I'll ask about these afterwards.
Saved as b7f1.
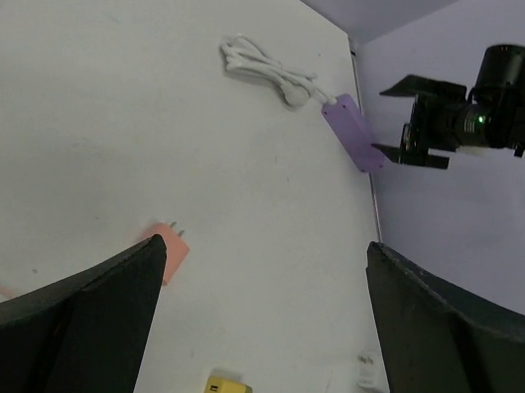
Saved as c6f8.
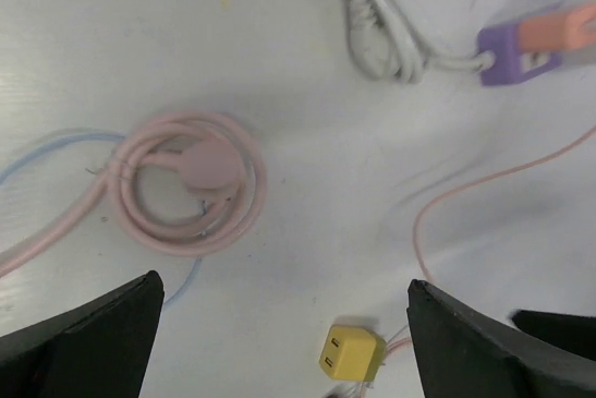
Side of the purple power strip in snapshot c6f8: right.
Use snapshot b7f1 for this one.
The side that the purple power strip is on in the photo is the right.
